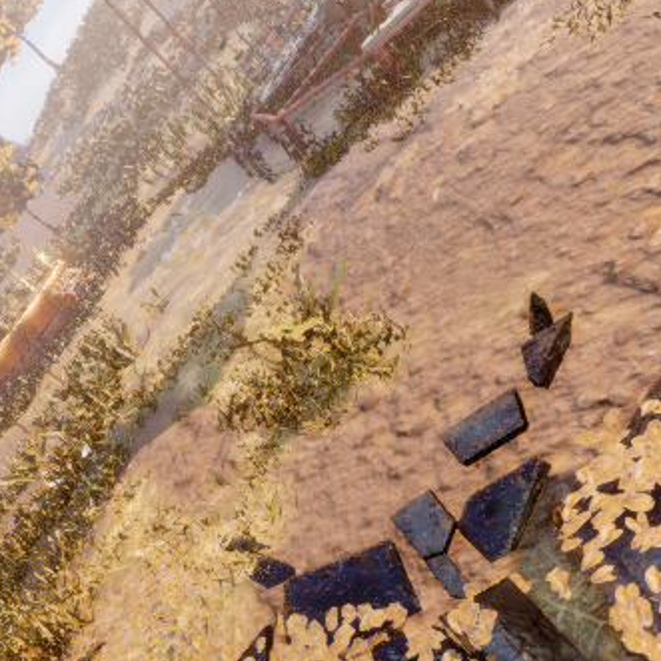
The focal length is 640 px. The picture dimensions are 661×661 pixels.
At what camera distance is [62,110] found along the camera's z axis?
208 feet

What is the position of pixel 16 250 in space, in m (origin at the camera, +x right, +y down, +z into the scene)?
(-23.56, -5.87, 46.60)

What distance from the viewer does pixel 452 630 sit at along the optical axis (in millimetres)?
3563

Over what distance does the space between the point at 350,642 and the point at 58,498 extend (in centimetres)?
703

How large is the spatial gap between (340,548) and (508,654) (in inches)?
79.2

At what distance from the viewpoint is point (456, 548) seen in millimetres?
4298

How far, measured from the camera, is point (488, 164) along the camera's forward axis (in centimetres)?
731

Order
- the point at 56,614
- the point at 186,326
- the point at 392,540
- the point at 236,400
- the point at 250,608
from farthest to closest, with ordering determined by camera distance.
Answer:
the point at 186,326 → the point at 236,400 → the point at 56,614 → the point at 250,608 → the point at 392,540

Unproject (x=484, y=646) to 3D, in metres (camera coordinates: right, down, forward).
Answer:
(0.82, 1.70, 3.34)

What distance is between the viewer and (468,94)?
8678 millimetres

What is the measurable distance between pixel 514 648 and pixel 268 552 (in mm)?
2869

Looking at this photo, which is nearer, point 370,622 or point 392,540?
point 370,622

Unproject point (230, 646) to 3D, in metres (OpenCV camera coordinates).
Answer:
(-0.84, 2.66, 5.00)

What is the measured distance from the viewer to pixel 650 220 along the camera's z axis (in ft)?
17.4

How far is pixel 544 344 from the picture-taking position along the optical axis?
15.9 ft

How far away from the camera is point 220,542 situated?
6165mm

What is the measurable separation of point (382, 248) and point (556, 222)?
7.46 ft

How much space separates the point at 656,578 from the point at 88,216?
3665cm

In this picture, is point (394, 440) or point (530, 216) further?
point (530, 216)

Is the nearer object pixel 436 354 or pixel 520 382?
pixel 520 382

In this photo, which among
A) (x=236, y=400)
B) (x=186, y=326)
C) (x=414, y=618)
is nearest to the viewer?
(x=414, y=618)

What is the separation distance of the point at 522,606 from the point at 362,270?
509cm

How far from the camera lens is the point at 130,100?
46140 millimetres
